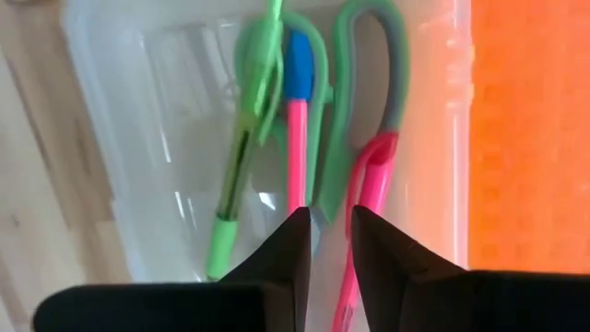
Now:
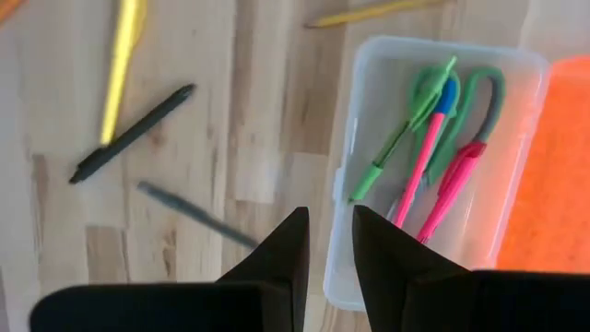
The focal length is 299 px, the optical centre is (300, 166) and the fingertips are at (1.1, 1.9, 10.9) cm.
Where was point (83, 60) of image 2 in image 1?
out of view
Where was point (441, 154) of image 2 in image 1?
[328, 169]
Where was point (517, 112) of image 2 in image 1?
[434, 64]
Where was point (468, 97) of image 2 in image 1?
[343, 58]
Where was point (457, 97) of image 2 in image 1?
[324, 63]
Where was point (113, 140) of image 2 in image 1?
out of view
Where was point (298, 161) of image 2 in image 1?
[107, 237]
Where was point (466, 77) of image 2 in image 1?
[329, 22]
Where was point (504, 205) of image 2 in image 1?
[455, 223]
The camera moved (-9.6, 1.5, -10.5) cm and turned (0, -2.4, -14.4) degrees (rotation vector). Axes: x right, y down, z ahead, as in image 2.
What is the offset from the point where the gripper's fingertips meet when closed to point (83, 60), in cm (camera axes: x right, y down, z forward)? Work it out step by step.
Match in image 1: out of view, so can't triangulate
Depth ~ 24.4 cm
Right of the camera ~ -18.0 cm
Down from the camera ~ -8.8 cm
From the fingertips = (right, down, depth) - fingertips = (-18.0, -8.8, 24.4) - (1.1, 1.9, 10.9) = (-19.1, -10.7, 13.5) cm
Between the fingers? no
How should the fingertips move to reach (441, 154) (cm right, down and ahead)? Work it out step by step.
Match in image 1: (328, 169)
Lens distortion: small
Corrected for the turn = (328, 169) rotated by (0, 2.4, 14.4) degrees = (339, 177)
Disparity in x = 339 - 441 = -102 px
Pixels from centre = 339 - 300 = 39 px
Depth = (focal length * move right - pixels from centre * move ahead) / disparity = (299 * (-9.6) - 39 * (-10.5)) / (-102) = (-2870.4 - (-409.5)) / (-102) = -2460.9 / (-102) = 24.1 cm
Right of the camera = (x - centre x) * depth / focal length = (441 - 300) * 24.1 / 299 = 11.4 cm
Down from the camera = (y - centre y) * depth / focal length = (154 - 166) * 24.1 / 299 = -1.0 cm
From the fingertips = (right, down, depth) - fingertips = (11.4, -1.0, 24.1) - (1.1, 1.9, 10.9) = (10.3, -2.9, 13.2) cm
Between the fingers? no
